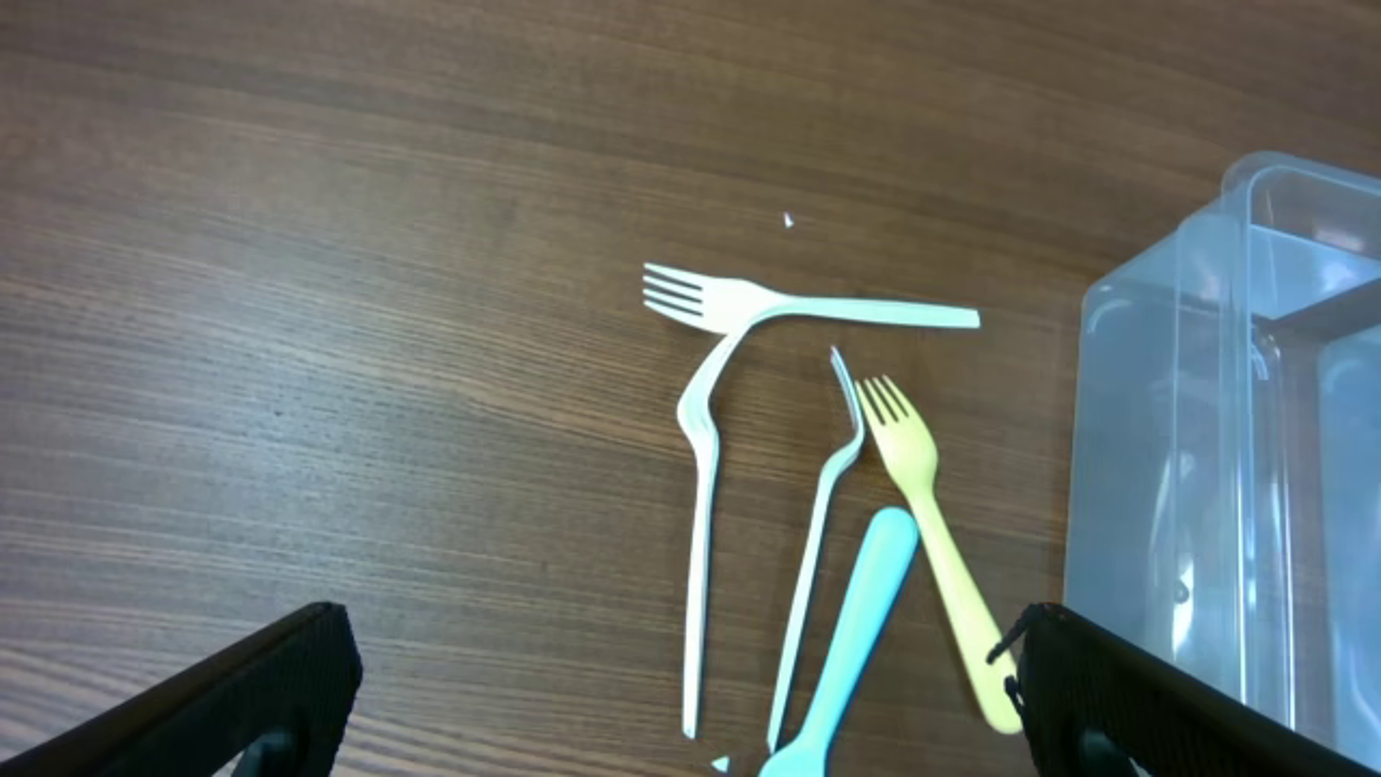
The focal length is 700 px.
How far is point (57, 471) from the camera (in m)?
0.269
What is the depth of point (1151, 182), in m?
0.381
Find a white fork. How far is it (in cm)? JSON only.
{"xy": [721, 305], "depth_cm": 32.4}
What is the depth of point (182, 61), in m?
0.322
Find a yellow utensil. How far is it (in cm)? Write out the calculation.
Position in the image: (903, 439)
Edge pixels: (880, 381), (1018, 730)
Apparent size = √((1018 - 880)² + (730 - 381)²) = 375 px
Actual size ≈ 15.9 cm
Distance from the camera = focal length × actual size / apparent size = 700 × 15.9 / 375 = 29.7 cm
